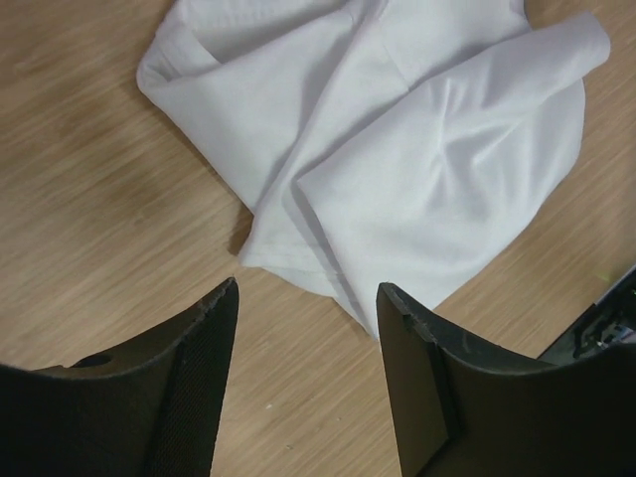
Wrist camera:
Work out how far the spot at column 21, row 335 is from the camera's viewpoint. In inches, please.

It's about 6.7 in away.

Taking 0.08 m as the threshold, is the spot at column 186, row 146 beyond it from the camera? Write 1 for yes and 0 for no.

1

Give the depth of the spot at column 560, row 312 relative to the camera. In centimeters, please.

Roughly 46.6 cm from the viewpoint.

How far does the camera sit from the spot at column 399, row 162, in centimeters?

The spot at column 399, row 162 sits about 20.7 cm away.

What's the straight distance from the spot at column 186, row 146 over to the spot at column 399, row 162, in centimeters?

That's roughly 10.8 cm.

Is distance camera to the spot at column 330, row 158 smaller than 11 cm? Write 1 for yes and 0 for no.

0

